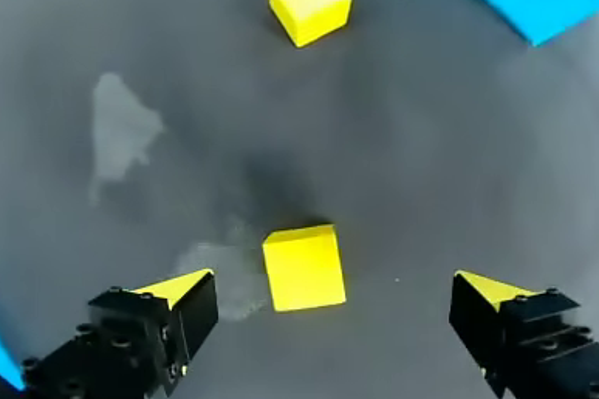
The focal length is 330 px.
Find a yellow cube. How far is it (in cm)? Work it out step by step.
Pixel: (304, 266)
Endpoints: (266, 274), (342, 263)
Apparent size = √((342 - 266)² + (274 - 263)²) = 77 px
Physical size ≈ 3.0 cm
Distance from the camera = focal length × physical size / apparent size = 330 × 3.0 / 77 = 12.9 cm
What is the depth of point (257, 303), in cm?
15.2
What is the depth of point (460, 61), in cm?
16.9
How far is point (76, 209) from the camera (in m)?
0.147
